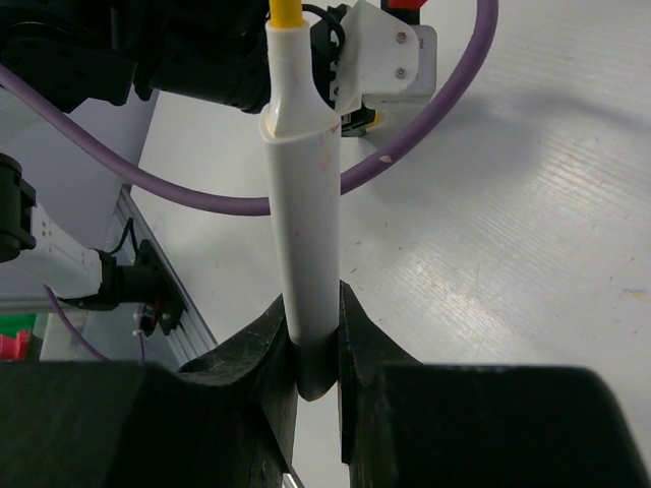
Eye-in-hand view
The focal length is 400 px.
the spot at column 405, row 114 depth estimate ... 35.8 centimetres.
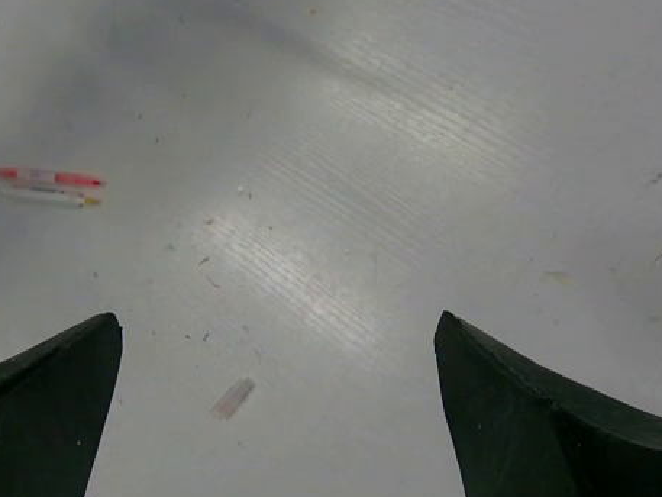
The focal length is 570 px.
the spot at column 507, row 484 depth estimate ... 9.8 centimetres.
